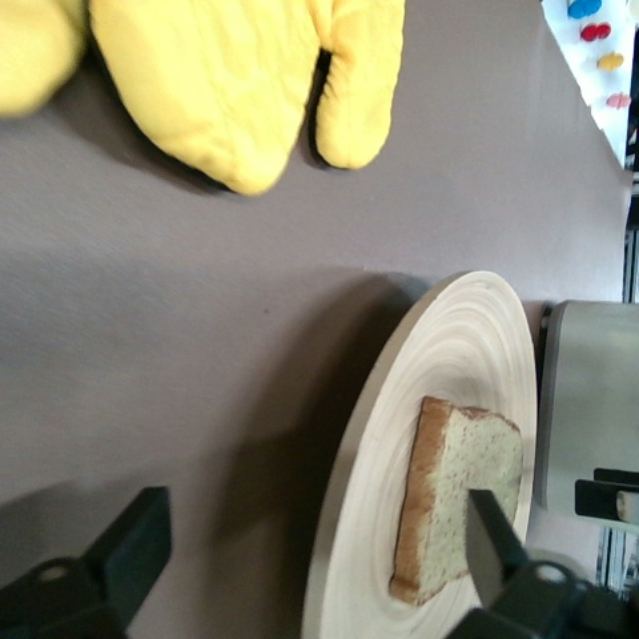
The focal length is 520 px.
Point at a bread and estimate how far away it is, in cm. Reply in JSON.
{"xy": [466, 449], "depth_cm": 26.6}
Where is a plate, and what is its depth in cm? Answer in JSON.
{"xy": [459, 349], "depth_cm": 28.9}
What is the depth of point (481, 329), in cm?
30.3
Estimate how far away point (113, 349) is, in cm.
14.9
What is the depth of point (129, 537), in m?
0.125
